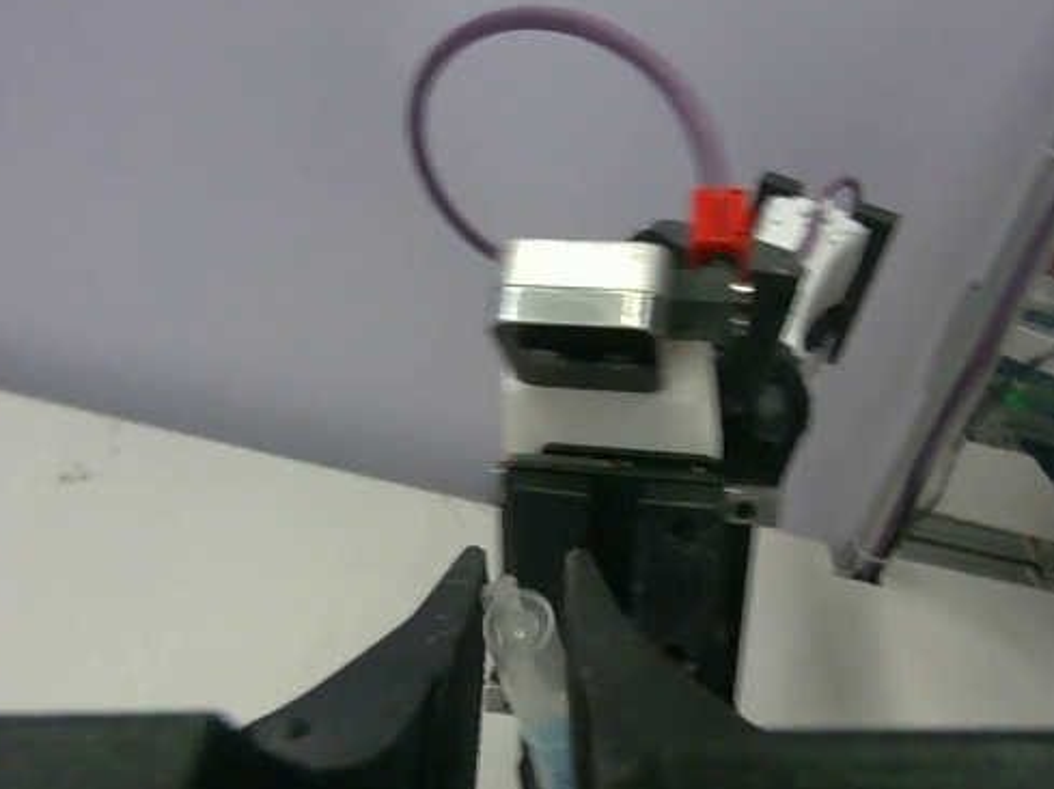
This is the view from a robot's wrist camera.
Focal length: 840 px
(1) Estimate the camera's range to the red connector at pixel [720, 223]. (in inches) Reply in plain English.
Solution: The range from the camera to the red connector at pixel [720, 223] is 8.1 in.
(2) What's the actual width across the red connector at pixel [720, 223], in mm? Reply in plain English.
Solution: The true width of the red connector at pixel [720, 223] is 15 mm.
